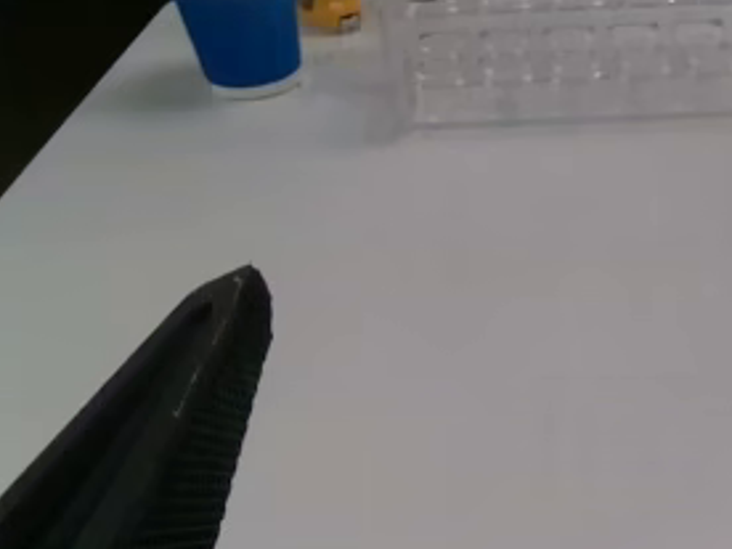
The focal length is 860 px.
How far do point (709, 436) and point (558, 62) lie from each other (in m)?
0.242

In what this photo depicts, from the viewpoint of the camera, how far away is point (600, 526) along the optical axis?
0.847ft

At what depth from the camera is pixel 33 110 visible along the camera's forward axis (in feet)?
7.845

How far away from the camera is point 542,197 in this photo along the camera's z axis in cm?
41.1

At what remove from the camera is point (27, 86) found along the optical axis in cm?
251.5

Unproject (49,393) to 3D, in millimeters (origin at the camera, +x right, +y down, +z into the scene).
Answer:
(-120, 47, 353)

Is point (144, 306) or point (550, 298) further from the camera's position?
point (144, 306)

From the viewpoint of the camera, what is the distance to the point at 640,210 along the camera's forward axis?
1.284 ft

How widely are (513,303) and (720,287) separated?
0.285 feet

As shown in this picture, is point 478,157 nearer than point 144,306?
No

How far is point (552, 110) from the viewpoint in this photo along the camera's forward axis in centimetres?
46.8

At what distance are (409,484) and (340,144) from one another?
0.241 meters

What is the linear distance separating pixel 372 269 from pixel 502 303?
6.4cm

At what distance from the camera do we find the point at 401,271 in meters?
0.380

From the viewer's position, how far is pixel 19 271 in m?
0.425

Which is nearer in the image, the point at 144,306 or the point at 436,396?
the point at 436,396

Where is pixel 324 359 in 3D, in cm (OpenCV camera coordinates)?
(-1.5, 3.3, 34.2)

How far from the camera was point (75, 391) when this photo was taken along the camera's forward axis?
1.154 feet

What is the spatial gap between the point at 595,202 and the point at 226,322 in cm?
32.2

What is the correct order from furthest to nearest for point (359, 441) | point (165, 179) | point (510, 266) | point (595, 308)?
point (165, 179) → point (510, 266) → point (595, 308) → point (359, 441)

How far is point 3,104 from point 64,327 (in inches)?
88.55

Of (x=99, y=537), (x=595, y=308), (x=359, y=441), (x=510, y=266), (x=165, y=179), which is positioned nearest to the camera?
(x=99, y=537)

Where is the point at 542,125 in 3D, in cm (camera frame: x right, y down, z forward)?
(9.8, -8.1, 46.6)
